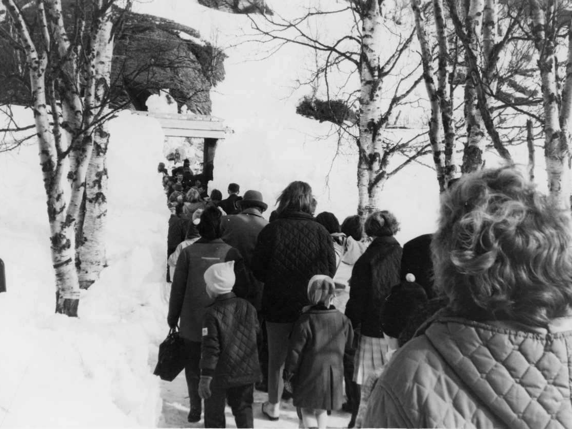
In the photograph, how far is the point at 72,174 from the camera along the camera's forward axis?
19.8 feet

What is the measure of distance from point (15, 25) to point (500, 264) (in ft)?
16.5

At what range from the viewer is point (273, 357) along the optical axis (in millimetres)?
3806

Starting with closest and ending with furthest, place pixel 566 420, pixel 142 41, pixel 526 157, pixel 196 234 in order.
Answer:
pixel 566 420, pixel 196 234, pixel 526 157, pixel 142 41

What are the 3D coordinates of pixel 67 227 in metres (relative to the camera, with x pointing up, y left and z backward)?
(-0.15, 2.39, -5.00)

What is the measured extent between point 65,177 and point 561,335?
13041 millimetres

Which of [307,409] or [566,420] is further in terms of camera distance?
[307,409]

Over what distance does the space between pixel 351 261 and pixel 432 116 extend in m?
1.74

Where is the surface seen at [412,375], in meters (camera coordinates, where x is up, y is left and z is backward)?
(-0.40, -0.31, -1.13)

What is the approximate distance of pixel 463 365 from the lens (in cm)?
111

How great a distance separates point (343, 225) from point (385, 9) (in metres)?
5.01

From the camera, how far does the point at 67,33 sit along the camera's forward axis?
20.0ft

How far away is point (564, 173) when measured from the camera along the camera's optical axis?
334 cm

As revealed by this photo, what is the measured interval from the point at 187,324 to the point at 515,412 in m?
2.96

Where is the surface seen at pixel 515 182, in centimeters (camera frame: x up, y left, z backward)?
(9, -63, -126)

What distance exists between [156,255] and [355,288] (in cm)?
642

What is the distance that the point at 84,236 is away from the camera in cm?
687

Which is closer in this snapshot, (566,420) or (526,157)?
(566,420)

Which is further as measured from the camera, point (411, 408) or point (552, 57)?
point (552, 57)

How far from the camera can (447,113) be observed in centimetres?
462

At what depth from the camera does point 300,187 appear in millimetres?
3897

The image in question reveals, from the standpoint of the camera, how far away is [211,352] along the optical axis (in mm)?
3124

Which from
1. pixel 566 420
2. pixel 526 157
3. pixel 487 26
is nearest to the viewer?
pixel 566 420
